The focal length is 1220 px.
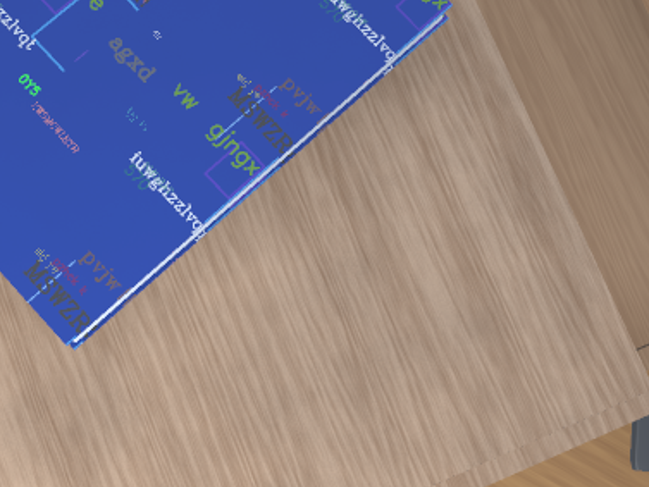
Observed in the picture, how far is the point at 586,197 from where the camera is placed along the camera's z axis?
57.7 centimetres

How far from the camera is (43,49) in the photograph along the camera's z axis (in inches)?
16.40

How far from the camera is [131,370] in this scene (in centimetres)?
41.1

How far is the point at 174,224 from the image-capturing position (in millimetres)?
406

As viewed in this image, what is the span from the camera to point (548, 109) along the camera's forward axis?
0.585 m

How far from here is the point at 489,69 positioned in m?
0.432
